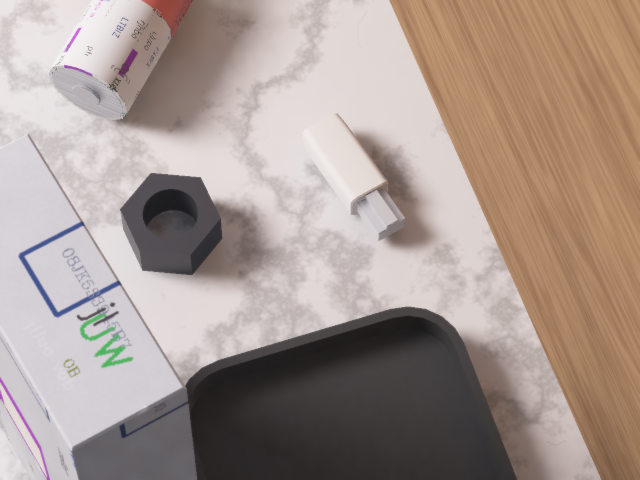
Could you estimate how far the plug at x=352, y=175 is from the camera? Use centimeters. Just the number.

85.4

I want the one farther from the camera, the spot at pixel x=22, y=246 or the battery at x=114, y=53.

battery at x=114, y=53

Can you tell how far the nut at x=164, y=199 is from the camera? Use centimeters. Just the number.

85.4

Estimate the true distance between the nut at x=164, y=199 and the battery at x=114, y=53. Use centimeters. Just the number.

5.7

How far would I have to move to get from the plug at x=352, y=175 to the spot at pixel x=561, y=227 in a straight line? Use centimeters. Just the number.

11.5

